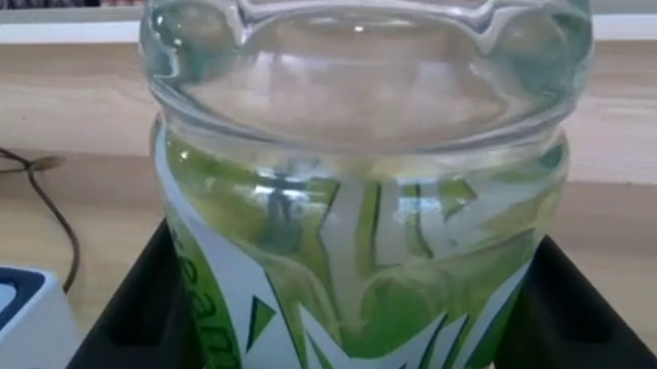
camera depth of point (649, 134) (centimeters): 48.9
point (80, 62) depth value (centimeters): 60.5
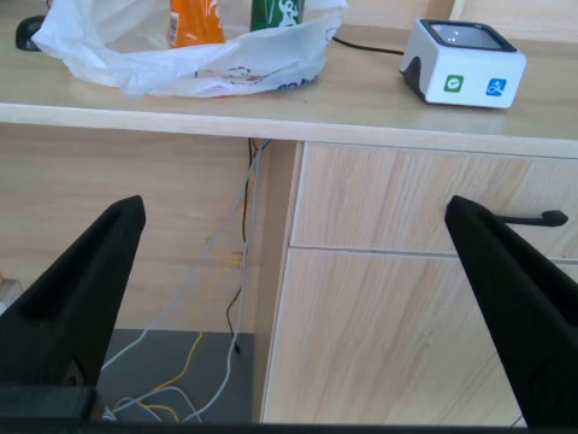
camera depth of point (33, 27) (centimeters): 47.4
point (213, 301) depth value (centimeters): 116.6
